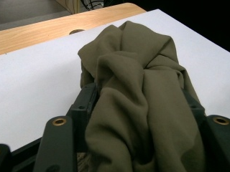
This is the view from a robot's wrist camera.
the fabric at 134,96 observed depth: 3 in
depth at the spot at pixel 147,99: 3 in
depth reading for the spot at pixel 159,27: 15 in
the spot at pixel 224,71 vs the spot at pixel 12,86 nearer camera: the spot at pixel 12,86
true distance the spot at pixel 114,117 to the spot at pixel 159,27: 15 in
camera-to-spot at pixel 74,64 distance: 10 in
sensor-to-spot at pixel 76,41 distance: 12 in
